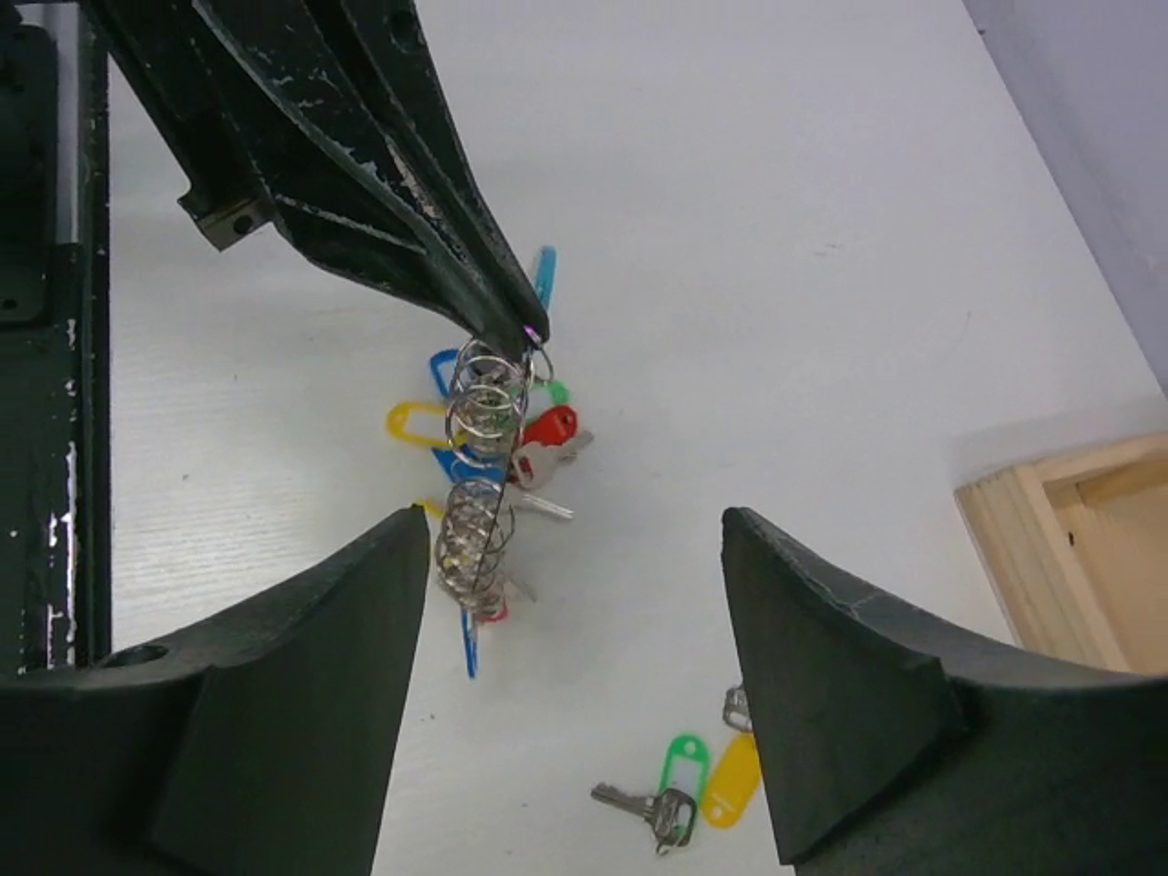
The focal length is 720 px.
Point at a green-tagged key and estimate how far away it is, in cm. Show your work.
Pixel: (687, 758)
Endpoints: (682, 789), (691, 735)
Size in pixels = √((691 - 682)² + (789 - 735)²) = 55 px
Physical size ≈ 2.6 cm
Distance = focal length · physical size / size in pixels = 720 · 2.6 / 55 = 34.0 cm
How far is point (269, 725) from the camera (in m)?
0.07
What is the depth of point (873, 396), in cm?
46.6
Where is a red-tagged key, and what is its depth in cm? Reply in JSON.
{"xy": [553, 429], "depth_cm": 40.4}
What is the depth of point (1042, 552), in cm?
39.7
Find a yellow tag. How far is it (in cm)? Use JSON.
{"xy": [398, 418], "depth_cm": 38.8}
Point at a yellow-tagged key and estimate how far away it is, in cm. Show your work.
Pixel: (732, 785)
Endpoints: (713, 771), (754, 791)
Size in pixels = √((754 - 713)² + (791 - 771)²) = 46 px
Physical size ≈ 2.3 cm
Distance = focal length · physical size / size in pixels = 720 · 2.3 / 46 = 36.0 cm
